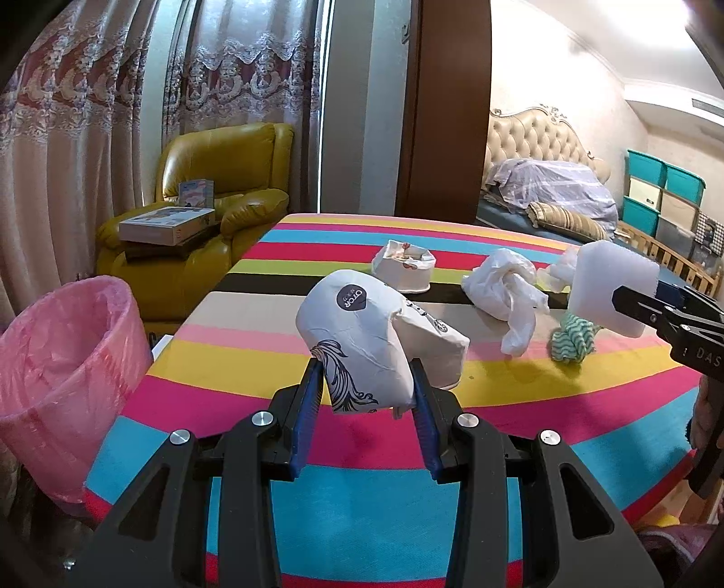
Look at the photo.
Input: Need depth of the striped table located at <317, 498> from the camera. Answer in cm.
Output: 11.2
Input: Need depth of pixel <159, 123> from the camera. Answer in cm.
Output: 112.3
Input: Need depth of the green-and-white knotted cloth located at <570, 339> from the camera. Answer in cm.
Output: 20.1
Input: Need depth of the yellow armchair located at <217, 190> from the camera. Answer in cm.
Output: 126.8
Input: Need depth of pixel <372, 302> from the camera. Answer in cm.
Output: 11.3
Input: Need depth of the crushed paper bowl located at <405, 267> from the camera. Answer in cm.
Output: 26.2
